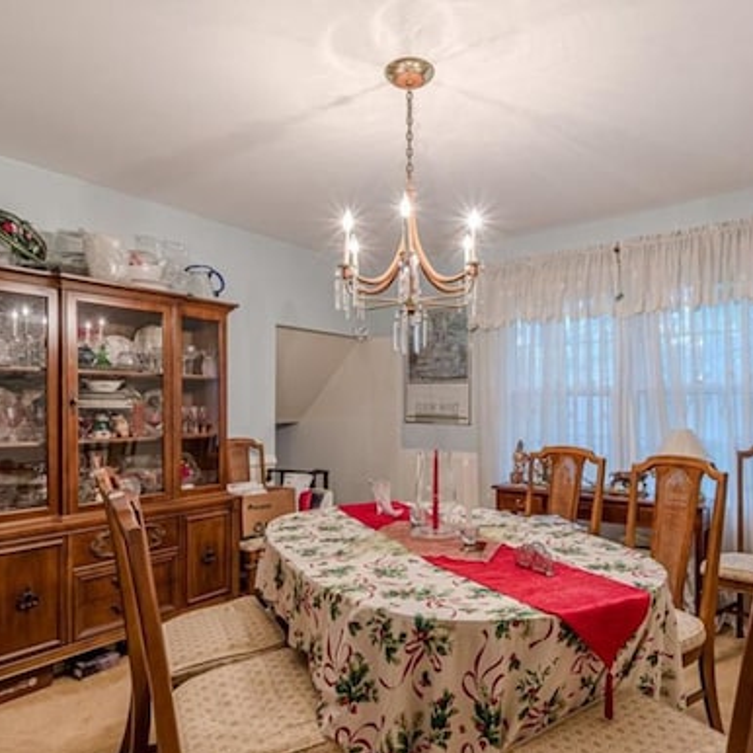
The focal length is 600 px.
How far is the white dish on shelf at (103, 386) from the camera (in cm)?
288.3
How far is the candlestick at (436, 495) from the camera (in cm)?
207.6
